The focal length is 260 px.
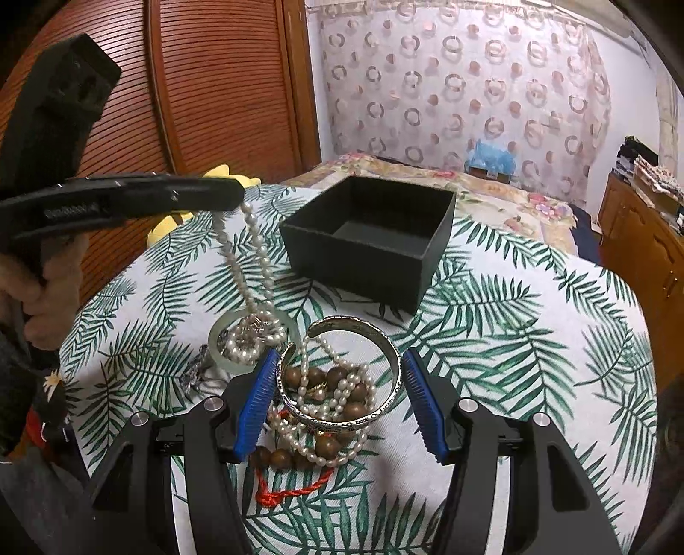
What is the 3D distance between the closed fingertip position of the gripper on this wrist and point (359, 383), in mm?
33

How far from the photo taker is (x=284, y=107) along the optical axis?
111.0 centimetres

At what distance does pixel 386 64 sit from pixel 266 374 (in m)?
2.25

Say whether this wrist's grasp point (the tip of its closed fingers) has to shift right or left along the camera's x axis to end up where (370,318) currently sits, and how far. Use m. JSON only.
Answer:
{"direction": "right", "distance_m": 0.023}

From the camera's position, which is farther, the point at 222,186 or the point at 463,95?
the point at 463,95

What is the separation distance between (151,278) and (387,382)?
0.32m

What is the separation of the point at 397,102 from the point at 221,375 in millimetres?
2175

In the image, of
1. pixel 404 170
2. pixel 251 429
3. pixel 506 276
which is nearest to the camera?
pixel 251 429

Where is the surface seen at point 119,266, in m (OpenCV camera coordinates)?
(-0.813, -0.079, 0.715)

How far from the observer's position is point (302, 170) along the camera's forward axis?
1403 millimetres

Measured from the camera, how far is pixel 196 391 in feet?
0.56

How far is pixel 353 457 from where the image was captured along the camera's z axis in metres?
0.13

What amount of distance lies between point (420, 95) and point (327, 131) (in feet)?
3.04

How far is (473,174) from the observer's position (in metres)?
1.52

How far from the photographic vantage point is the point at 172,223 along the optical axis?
609 millimetres

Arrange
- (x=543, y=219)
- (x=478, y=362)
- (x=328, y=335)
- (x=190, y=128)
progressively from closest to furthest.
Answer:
(x=478, y=362)
(x=328, y=335)
(x=190, y=128)
(x=543, y=219)

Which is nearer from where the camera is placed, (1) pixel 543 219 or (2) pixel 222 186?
(2) pixel 222 186

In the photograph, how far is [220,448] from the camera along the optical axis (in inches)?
2.38

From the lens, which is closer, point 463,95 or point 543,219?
point 543,219

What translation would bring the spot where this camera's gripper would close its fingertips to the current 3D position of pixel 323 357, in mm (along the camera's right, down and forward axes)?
(-13, 14, 57)

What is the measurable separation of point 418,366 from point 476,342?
105 mm

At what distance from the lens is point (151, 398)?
0.16 m

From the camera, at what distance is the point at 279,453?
4.96 inches

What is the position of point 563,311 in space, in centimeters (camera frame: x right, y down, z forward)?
(20.8, 2.1, 18.0)

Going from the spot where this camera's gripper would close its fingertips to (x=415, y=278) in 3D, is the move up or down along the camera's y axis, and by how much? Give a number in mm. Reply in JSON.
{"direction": "up", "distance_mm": 43}

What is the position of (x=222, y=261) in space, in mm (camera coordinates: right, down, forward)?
(-142, -32, 292)

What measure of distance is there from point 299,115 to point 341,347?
1.44 m
